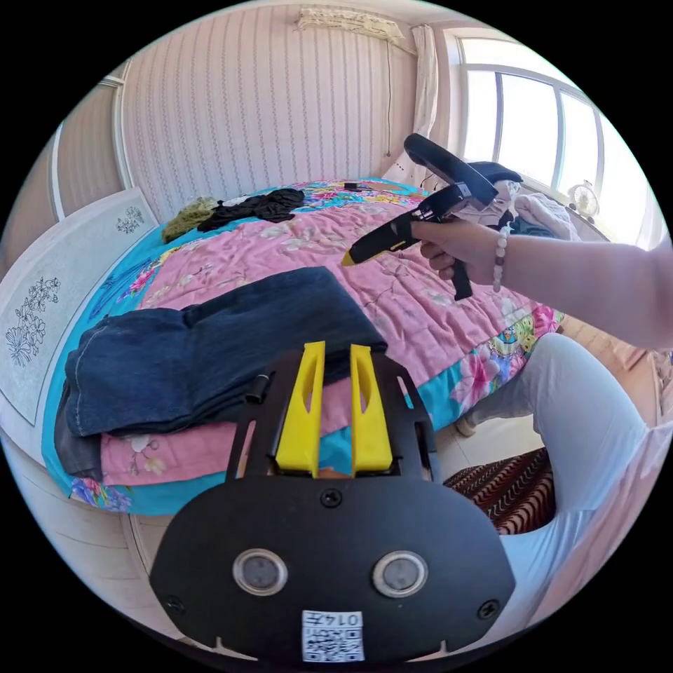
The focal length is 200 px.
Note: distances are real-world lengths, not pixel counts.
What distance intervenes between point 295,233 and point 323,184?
54.51 inches

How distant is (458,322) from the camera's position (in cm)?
35.9

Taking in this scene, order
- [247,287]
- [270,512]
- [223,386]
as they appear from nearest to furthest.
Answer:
[270,512], [223,386], [247,287]

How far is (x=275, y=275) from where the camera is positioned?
16.11 inches

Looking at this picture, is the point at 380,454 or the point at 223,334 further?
the point at 223,334

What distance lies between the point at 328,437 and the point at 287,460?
0.227m

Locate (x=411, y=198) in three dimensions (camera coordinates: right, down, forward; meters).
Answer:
(0.546, -1.085, 1.187)

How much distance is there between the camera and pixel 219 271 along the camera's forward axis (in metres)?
0.518

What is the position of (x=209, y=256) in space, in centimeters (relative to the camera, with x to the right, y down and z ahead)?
(-47.0, -31.3, 58.3)

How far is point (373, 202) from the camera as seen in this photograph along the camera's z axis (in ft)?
3.334

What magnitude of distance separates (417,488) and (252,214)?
4.107 ft

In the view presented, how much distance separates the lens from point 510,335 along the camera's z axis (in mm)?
381

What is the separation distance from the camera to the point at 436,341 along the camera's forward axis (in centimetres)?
34.0

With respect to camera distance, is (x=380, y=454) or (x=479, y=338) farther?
(x=479, y=338)

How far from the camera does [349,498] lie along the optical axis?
0.046 m

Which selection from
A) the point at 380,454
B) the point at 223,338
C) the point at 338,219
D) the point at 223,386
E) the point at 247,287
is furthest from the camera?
the point at 338,219

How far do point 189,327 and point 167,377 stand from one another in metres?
0.123

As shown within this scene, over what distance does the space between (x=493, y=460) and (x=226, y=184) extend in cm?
307.5

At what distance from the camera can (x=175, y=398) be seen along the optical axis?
236mm

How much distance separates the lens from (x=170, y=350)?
289 mm

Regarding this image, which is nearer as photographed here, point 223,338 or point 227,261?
point 223,338

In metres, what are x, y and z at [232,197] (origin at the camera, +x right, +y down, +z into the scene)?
(-1.141, -1.555, 1.582)

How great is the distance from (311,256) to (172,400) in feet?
1.634
